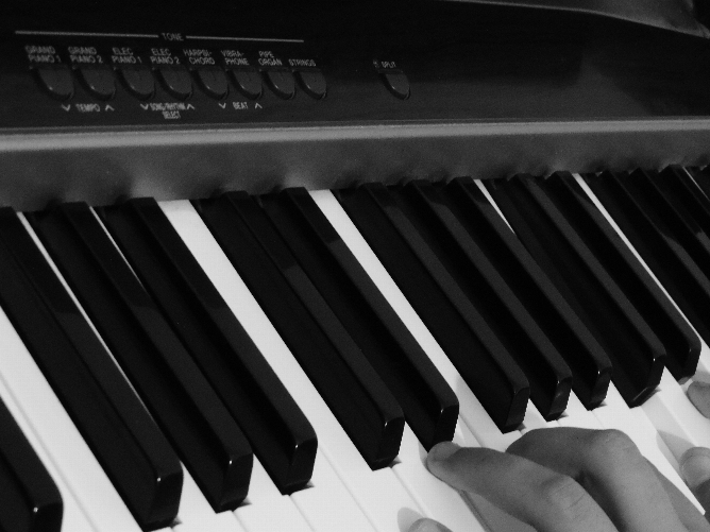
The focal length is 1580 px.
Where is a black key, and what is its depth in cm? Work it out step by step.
Pixel: (149, 354)
Endpoints: (53, 207), (242, 500)
Size in pixels = √((242 − 53)² + (500 − 207)²) = 349 px
True size ≈ 8.9 cm
Distance = focal length × true size / size in pixels = 1580 × 8.9 / 349 = 40.3 cm
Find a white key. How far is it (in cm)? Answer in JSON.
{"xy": [325, 482], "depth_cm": 41.7}
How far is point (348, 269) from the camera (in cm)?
45.8
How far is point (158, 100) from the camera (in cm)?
43.3
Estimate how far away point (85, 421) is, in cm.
38.7
